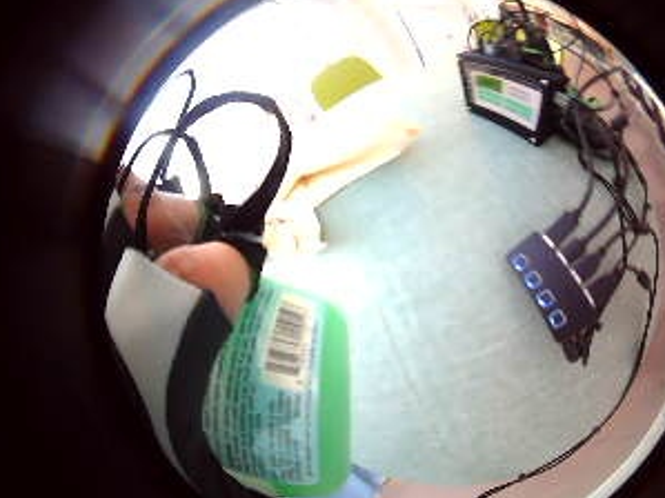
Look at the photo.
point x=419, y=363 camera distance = 5.7 in
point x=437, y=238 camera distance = 6.7 in
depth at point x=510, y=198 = 4.8 in
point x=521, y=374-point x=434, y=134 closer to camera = point x=521, y=374
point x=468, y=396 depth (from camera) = 3.9 in
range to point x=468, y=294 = 5.2 in
